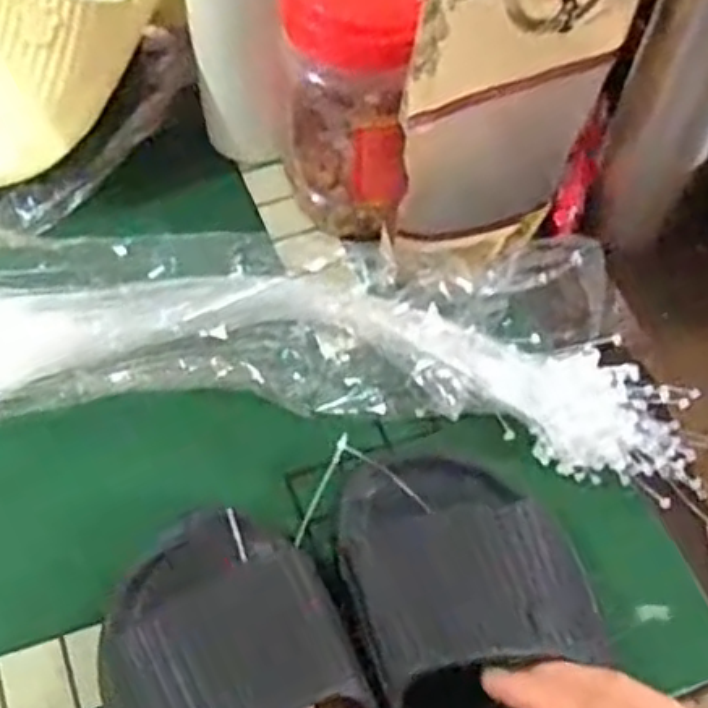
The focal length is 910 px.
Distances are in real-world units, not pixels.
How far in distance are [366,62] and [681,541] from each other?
279mm

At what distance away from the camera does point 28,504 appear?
451mm

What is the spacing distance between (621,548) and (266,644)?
187mm

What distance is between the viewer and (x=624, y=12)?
1.507ft

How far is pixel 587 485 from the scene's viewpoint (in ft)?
1.51

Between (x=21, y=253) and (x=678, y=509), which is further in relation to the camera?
(x=21, y=253)

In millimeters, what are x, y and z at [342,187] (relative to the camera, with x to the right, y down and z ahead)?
(-7, -92, 547)

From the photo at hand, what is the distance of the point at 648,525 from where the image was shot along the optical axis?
0.45 metres

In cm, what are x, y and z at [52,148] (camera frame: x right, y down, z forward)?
(-17.3, -11.4, 54.6)

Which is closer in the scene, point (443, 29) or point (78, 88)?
point (443, 29)

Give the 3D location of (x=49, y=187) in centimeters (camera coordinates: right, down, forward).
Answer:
(-18.1, -9.5, 56.0)

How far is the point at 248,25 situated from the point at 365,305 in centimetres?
17.4

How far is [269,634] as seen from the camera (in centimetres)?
38.0

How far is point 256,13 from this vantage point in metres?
0.54

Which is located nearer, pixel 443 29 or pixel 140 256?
pixel 443 29

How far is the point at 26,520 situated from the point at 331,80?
0.27 meters

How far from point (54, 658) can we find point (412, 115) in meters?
0.30

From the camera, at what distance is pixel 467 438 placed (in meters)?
0.48

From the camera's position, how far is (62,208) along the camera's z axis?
559mm

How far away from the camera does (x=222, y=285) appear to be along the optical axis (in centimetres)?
51.7

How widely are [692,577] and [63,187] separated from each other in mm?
415
